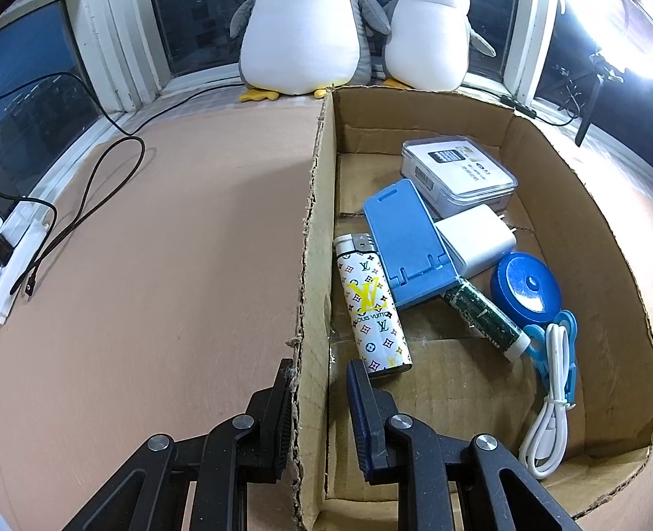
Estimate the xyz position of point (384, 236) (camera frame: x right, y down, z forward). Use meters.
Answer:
(0.034, -0.017, 0.162)

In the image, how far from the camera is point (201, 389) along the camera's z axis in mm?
127

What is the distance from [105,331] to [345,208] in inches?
7.33

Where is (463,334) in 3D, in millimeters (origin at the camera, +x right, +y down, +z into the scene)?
(72, 35, 133)

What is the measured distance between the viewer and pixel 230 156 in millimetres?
244

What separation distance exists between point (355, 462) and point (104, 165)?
424 mm

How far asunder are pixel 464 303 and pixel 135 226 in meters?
0.248

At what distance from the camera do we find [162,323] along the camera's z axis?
5.86 inches

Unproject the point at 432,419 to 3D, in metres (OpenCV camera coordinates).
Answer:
(0.050, 0.070, 0.110)

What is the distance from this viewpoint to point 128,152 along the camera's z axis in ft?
0.943

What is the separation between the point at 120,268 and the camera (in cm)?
17.5

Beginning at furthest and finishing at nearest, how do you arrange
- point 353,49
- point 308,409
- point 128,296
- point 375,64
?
point 375,64 → point 353,49 → point 128,296 → point 308,409

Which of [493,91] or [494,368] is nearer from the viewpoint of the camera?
[494,368]

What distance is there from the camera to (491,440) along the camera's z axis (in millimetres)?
59

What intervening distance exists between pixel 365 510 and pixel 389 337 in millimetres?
79

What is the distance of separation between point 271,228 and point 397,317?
10.3 centimetres

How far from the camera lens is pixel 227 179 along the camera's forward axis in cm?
22.3

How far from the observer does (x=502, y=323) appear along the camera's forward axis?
11.8cm

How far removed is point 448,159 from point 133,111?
558mm

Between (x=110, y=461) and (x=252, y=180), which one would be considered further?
(x=252, y=180)

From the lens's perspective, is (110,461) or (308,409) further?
(110,461)

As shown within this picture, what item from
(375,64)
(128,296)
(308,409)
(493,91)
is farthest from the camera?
(493,91)

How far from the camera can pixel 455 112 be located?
0.193 metres
